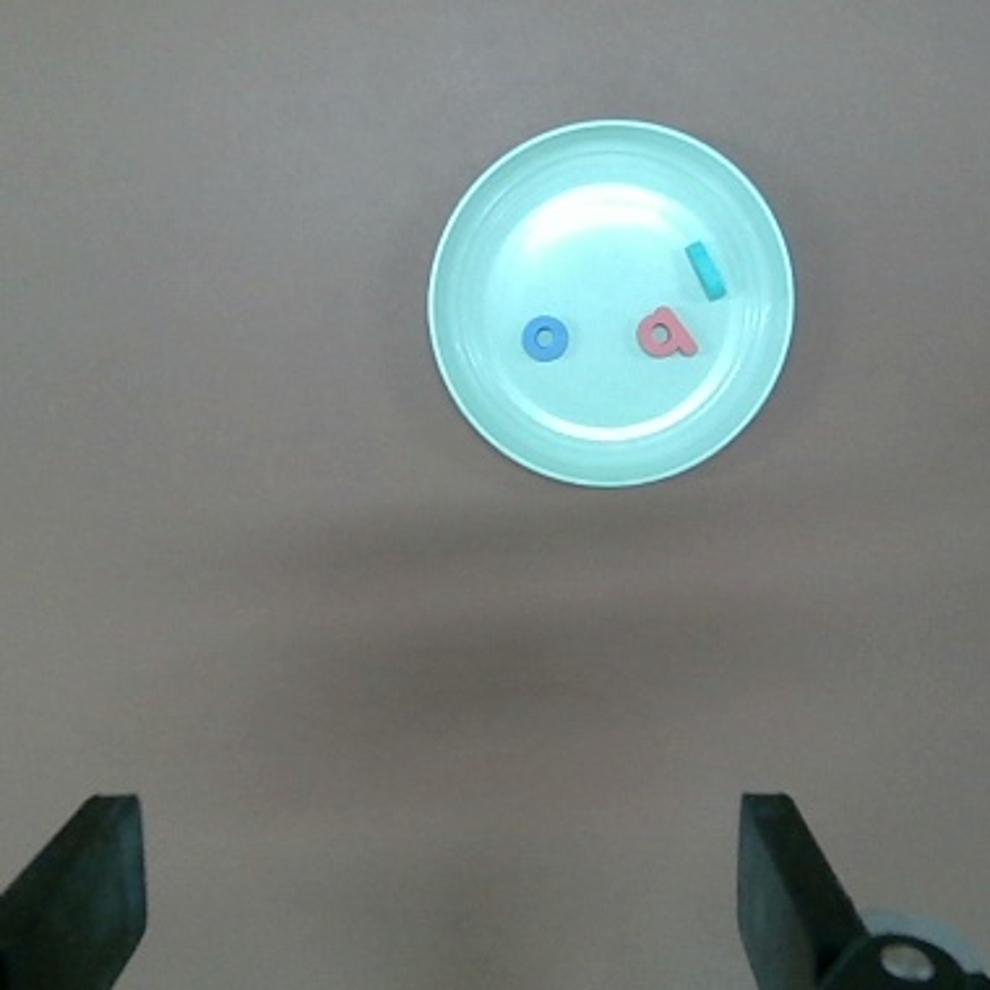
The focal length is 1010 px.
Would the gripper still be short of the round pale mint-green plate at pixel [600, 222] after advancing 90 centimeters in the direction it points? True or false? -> False
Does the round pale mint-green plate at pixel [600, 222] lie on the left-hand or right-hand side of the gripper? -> Right
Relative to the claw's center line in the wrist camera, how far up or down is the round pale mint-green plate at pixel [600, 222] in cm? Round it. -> Up by 14 centimeters
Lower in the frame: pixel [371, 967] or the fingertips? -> Pixel [371, 967]
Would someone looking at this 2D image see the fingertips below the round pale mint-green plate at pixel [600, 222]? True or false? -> True
